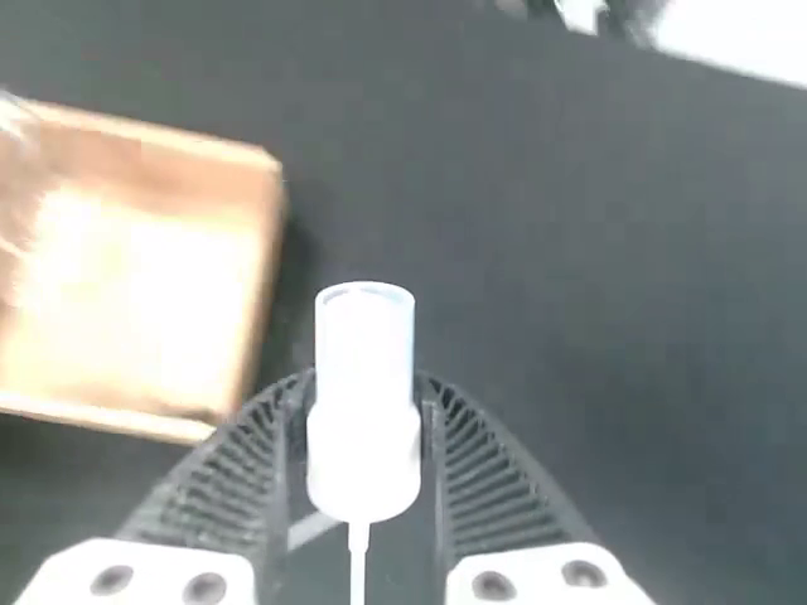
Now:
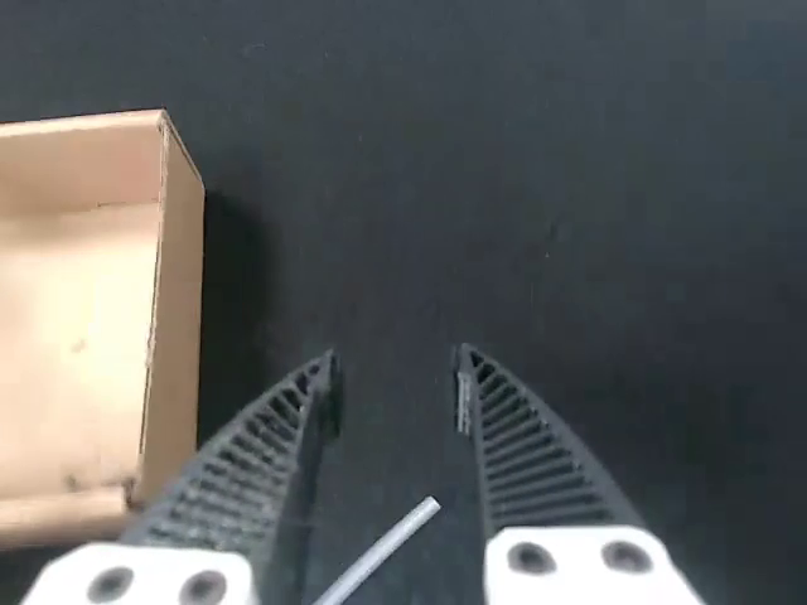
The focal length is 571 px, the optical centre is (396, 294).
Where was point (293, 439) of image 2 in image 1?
on the gripper
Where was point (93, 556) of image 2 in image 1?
on the gripper
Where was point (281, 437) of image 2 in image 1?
on the gripper
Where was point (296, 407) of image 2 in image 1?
on the gripper
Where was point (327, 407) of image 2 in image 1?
on the gripper
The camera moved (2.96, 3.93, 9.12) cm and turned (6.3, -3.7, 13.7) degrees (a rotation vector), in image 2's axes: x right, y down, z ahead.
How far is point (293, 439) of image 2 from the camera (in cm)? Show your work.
In image 1: it moves with the camera, so can't triangulate
Estimated depth ≈ 10.6 cm
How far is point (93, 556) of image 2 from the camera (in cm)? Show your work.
In image 1: it moves with the camera, so can't triangulate
Estimated depth ≈ 7.7 cm
